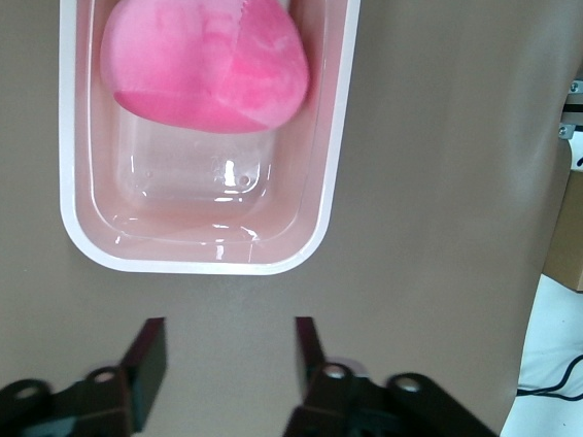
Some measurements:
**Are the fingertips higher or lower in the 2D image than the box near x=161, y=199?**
lower

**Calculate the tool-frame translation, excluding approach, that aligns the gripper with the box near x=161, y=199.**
left: 3.9 in, then up: 0.6 in

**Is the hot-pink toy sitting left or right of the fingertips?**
left

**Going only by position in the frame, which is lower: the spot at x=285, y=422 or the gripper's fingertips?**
the spot at x=285, y=422

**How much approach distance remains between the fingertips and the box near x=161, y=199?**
approximately 12.3 in

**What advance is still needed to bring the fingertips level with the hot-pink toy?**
approximately 7.3 in

